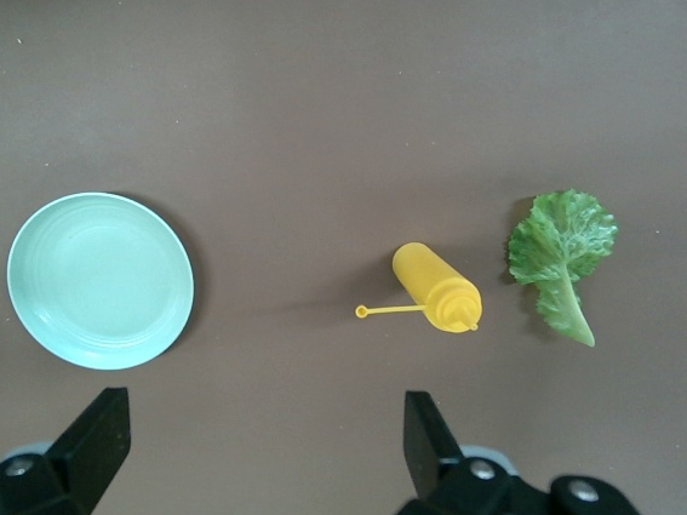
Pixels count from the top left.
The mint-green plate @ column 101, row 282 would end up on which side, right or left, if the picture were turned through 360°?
left
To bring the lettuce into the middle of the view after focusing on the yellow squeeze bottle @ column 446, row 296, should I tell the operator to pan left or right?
right
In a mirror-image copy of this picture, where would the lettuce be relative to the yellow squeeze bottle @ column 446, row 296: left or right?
left
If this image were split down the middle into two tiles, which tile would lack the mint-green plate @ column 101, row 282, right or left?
right
